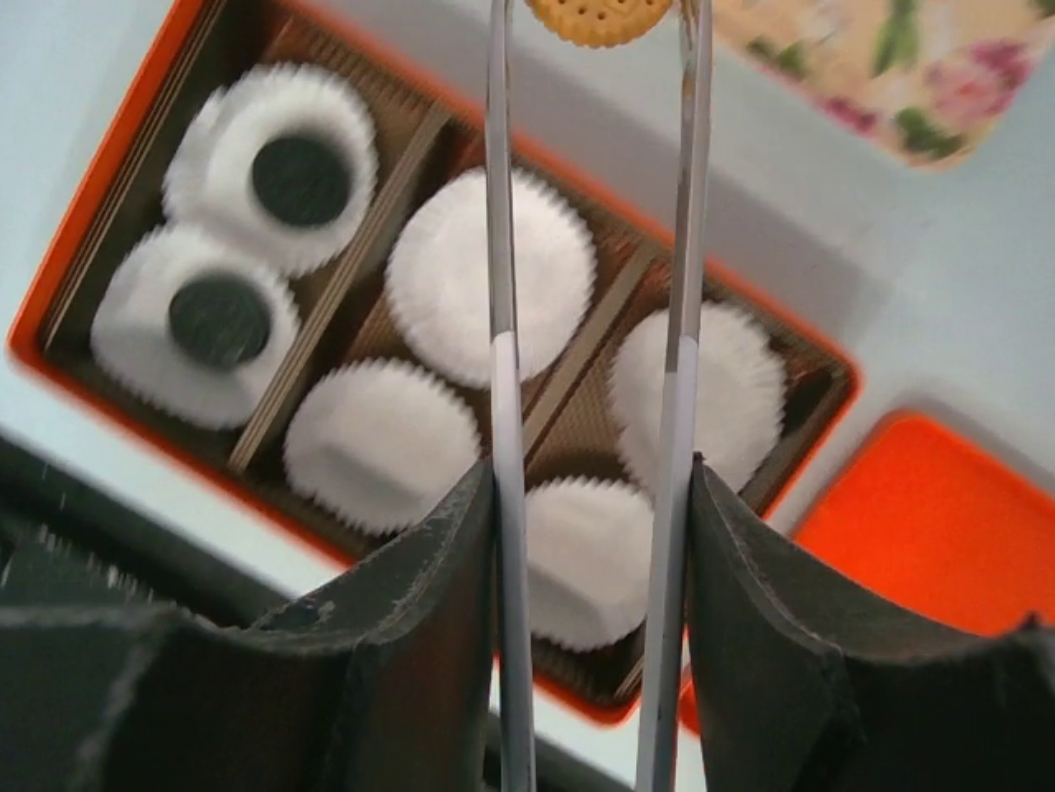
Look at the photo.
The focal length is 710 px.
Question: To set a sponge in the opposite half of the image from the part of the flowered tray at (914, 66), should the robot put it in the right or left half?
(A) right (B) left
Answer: B

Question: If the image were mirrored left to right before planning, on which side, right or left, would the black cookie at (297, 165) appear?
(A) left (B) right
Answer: B

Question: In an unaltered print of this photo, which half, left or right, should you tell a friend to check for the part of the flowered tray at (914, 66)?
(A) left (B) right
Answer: B

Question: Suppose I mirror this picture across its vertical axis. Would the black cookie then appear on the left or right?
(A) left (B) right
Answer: B

